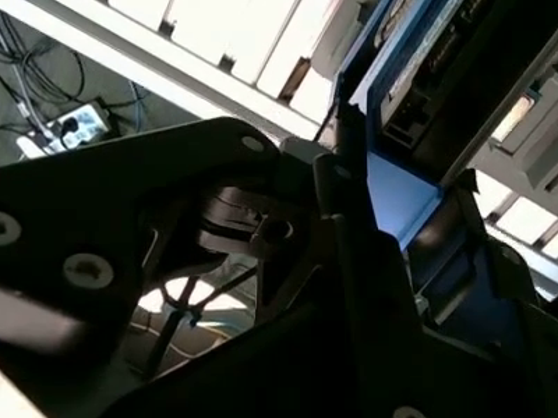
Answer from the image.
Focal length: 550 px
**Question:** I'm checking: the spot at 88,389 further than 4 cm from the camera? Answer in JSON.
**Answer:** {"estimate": true}

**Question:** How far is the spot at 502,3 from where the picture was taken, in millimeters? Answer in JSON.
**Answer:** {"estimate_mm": 121}

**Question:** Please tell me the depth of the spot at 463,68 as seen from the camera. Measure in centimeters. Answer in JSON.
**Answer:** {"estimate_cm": 12.7}

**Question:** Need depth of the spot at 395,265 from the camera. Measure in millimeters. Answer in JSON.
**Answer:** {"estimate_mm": 91}

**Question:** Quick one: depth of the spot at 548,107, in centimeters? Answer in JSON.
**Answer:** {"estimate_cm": 29.5}

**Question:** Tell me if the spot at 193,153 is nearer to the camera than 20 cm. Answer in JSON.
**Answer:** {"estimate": true}

